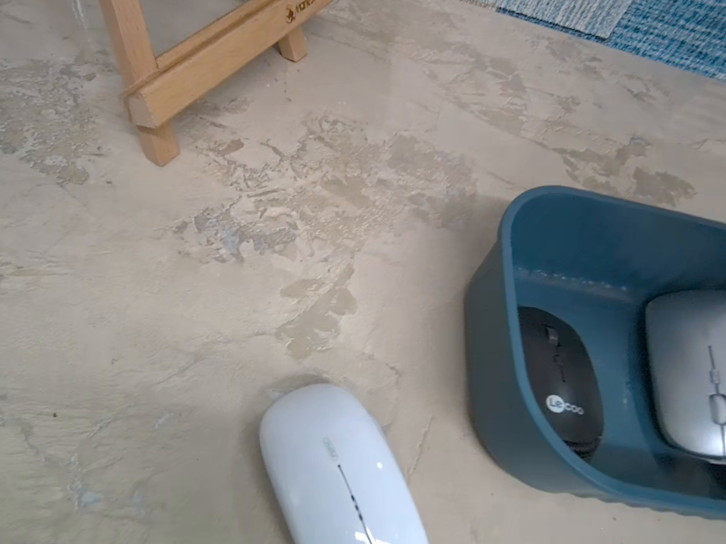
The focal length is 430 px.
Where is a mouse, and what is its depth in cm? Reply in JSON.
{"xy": [332, 469], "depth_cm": 19.5}
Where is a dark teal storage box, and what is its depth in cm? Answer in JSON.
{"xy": [589, 253], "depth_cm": 28.0}
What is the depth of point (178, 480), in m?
0.210
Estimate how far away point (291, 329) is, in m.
0.255
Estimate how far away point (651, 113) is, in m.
0.419
